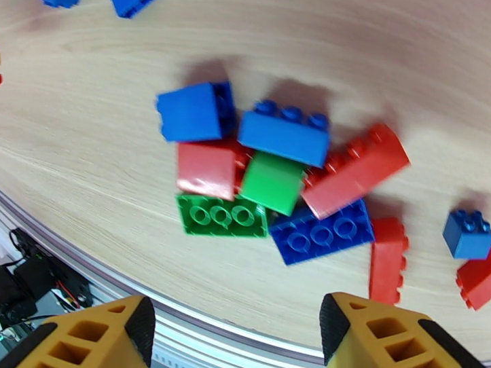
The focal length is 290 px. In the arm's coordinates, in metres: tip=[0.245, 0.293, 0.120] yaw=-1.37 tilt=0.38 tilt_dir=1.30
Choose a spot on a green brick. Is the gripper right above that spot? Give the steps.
Green brick: at (271, 180)
Where the gripper would land: (285, 213)
Offset right in the image ≈ -0.010 m
Offset up in the image ≈ 0.017 m
Image right, in the arm's axes = (cos(yaw), sin(yaw)) = (cos(-1.37), sin(-1.37)) = (0.199, -0.980)
Image up, in the arm's axes = (-sin(yaw), cos(yaw)) = (0.980, 0.199)
Move = offset right · image right + offset up · image up = -0.010 · (0.199, -0.980) + 0.017 · (0.980, 0.199) = (0.015, 0.013) m
Target = tip + move = (0.245, 0.293) + (0.015, 0.013) = (0.260, 0.306) m
Length of the move = √(0.015² + 0.013²) = 0.01985 m
Lined up (within 0.02 m)? 0.01985 < 0.02, so yes
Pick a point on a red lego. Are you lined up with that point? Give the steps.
Red lego: at (372, 157)
Where the gripper would land: (285, 213)
Offset right in the image ≈ 0.045 m
Offset up in the image ≈ 0.038 m
Image right, in the arm's axes = (cos(yaw), sin(yaw)) = (cos(-1.37), sin(-1.37)) = (0.199, -0.980)
Image up, in the arm's axes = (-sin(yaw), cos(yaw)) = (0.980, 0.199)
Move = offset right · image right + offset up · image up = 0.045 · (0.199, -0.980) + 0.038 · (0.980, 0.199) = (0.046, -0.037) m
Target = tip + move = (0.245, 0.293) + (0.046, -0.037) = (0.291, 0.256) m
Length of the move = √(0.046² + (-0.037)²) = 0.059 m
Lined up (within 0.02 m)? 0.059 ≥ 0.02, so no
